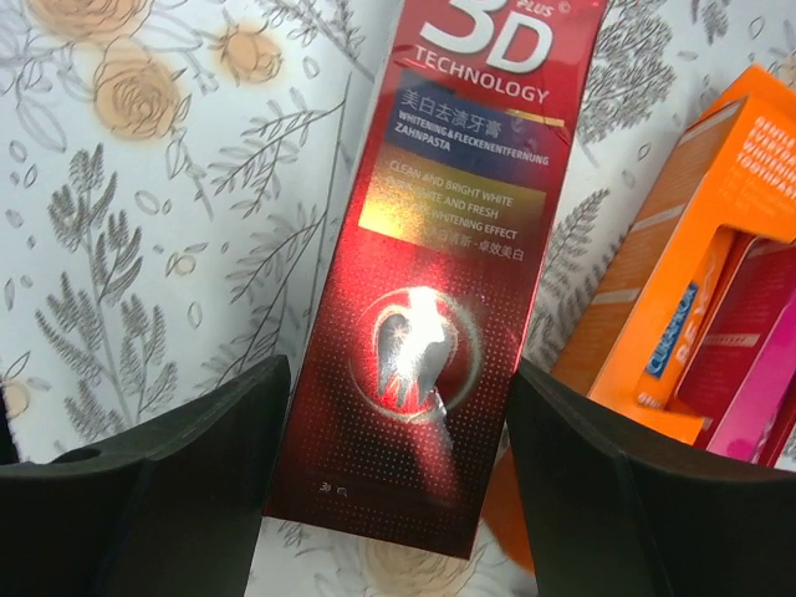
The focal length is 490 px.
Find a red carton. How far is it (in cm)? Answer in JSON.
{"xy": [396, 419], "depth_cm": 12.3}
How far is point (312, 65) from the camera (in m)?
0.165
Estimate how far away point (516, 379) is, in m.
0.129
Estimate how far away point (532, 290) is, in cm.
12.9
